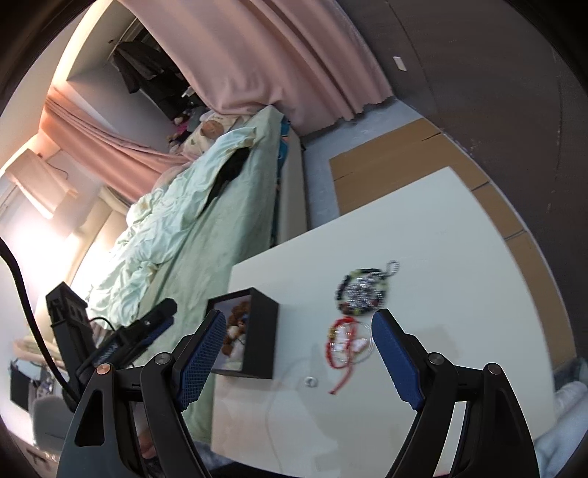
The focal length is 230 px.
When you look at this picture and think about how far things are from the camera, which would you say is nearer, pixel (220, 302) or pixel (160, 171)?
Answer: pixel (220, 302)
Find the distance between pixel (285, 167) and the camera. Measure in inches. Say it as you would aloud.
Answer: forty inches
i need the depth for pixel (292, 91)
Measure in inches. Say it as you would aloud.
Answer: forty-nine inches
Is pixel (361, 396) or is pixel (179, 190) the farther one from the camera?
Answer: pixel (179, 190)
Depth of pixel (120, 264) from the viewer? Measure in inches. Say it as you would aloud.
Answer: forty inches
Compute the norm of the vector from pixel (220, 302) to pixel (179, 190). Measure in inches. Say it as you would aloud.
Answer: forty-two inches
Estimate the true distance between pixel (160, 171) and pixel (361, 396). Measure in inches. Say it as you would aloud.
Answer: eighty-seven inches
